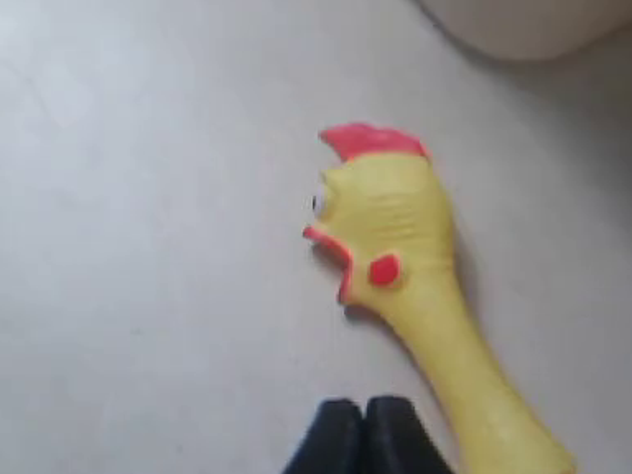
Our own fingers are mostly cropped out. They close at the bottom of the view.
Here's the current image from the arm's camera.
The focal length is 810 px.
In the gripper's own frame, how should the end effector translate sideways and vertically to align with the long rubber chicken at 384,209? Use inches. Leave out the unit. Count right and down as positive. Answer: (0.4, 1.0)
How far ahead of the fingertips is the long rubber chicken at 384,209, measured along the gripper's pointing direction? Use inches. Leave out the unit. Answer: 7.5
